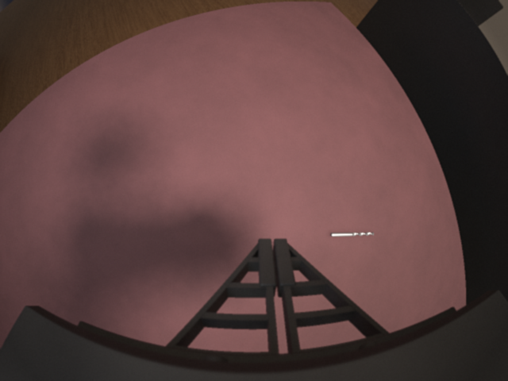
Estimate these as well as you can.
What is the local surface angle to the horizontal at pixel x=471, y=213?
~90 degrees
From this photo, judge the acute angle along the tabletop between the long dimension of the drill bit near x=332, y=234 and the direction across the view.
~3 degrees
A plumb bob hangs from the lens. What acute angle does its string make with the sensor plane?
~77 degrees
